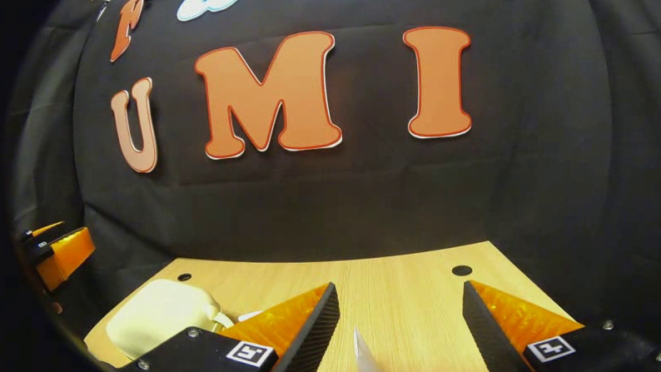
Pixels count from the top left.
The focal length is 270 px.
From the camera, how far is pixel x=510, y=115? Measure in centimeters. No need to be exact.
The camera is 55 cm from pixel x=510, y=115.

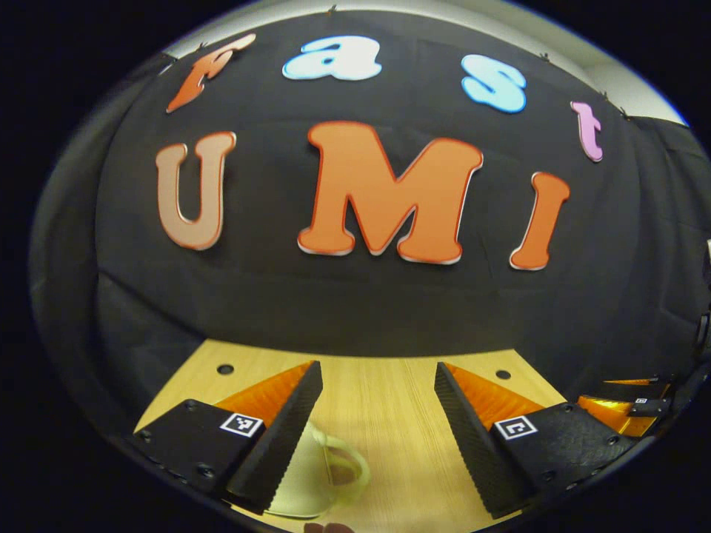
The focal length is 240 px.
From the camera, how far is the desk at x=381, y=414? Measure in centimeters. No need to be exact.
The camera is 36 cm from the desk at x=381, y=414.

